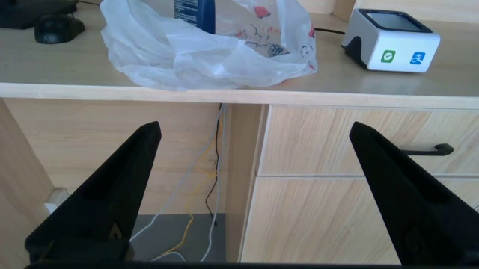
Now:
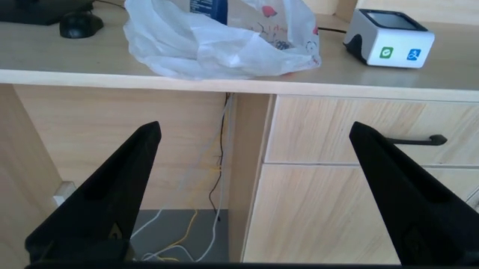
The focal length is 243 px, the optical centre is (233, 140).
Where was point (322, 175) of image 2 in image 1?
[320, 188]
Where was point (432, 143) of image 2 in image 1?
[438, 153]
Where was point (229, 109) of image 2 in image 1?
[224, 114]
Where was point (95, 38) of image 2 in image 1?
[75, 43]
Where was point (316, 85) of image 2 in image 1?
[311, 94]
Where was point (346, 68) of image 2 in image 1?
[344, 73]
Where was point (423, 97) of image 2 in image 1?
[428, 105]
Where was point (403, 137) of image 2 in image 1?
[406, 147]
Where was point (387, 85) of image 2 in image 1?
[389, 93]
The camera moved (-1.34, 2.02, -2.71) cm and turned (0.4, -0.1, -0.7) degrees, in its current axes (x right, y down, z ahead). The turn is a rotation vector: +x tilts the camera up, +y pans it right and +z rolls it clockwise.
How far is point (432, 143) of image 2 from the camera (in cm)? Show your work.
Match in image 1: (438, 153)
Lens distortion: too large to triangulate
Depth ≈ 35.6 cm
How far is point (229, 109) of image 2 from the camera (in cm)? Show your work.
Match in image 1: (224, 114)
Lens distortion: small
With the camera's turn undone = (224, 114) rotated by (-0.4, 0.1, 0.7) degrees = (225, 116)
Parallax in y = 116 − 109 = 7 px, too small to triangulate
Depth ≈ 84.1 cm
